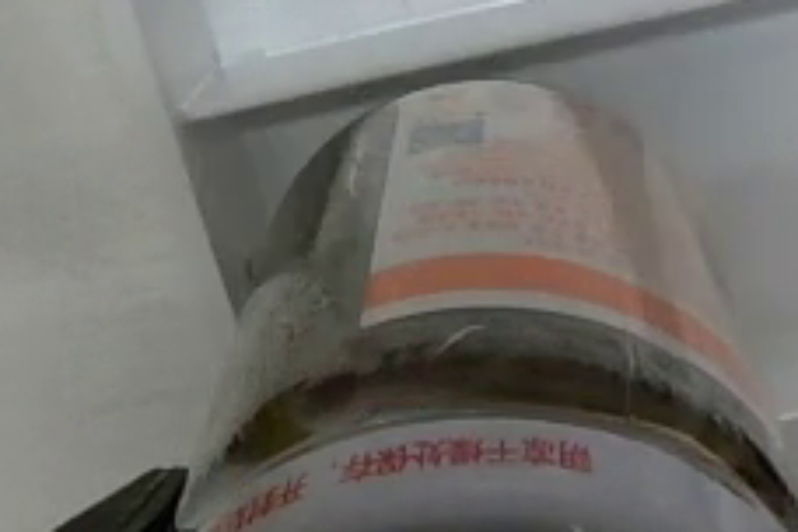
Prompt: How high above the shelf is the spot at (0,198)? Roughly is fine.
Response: 0.00 meters

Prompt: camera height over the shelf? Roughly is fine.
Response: 0.21 meters

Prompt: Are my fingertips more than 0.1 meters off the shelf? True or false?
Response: False

